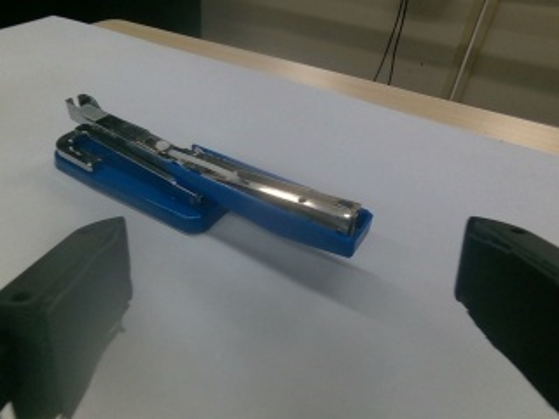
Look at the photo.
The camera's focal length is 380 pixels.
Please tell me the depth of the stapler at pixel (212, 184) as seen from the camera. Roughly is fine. Around 199 mm
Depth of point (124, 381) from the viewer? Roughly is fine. Around 148 mm
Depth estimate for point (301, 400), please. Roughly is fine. Around 147 mm
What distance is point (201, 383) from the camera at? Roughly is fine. Around 150 mm
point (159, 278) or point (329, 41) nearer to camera Point (159, 278)
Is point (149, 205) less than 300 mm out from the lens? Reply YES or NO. YES
